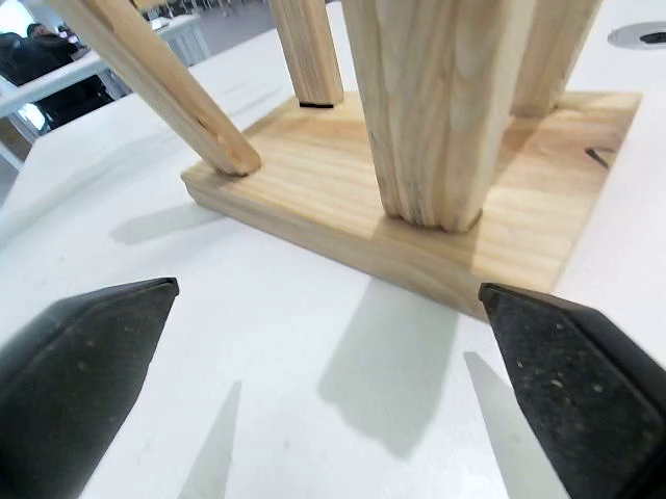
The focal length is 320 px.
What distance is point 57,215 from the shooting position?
313 mm

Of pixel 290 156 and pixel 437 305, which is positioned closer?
pixel 437 305

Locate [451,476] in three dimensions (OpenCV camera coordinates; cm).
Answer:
(3.6, 6.3, 9.5)

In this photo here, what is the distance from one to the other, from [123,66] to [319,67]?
0.447 feet

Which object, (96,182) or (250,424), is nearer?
(250,424)

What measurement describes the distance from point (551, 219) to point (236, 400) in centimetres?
14.3

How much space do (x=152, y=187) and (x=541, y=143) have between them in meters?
0.308

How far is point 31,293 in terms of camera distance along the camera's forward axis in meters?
0.231

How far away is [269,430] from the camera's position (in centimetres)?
11.6

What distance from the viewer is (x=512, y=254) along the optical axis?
0.115 metres

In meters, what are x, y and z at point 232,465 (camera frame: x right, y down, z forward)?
(-0.035, 0.069, 0.111)

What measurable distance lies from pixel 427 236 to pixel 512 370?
62mm

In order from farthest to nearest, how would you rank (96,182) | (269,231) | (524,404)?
(96,182), (269,231), (524,404)

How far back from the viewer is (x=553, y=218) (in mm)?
123

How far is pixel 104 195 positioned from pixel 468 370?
0.361m

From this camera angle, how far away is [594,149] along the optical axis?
0.478 feet

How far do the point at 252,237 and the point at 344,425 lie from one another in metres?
0.132

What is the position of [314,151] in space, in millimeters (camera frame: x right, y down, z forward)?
(-11, -79, 215)

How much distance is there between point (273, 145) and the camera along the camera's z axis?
9.43 inches

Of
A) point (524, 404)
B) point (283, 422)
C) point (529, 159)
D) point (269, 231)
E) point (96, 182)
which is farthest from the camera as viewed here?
point (96, 182)

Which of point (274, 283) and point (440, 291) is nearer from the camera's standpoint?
point (440, 291)

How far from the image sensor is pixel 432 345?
124 millimetres

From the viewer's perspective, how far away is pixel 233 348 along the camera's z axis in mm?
146
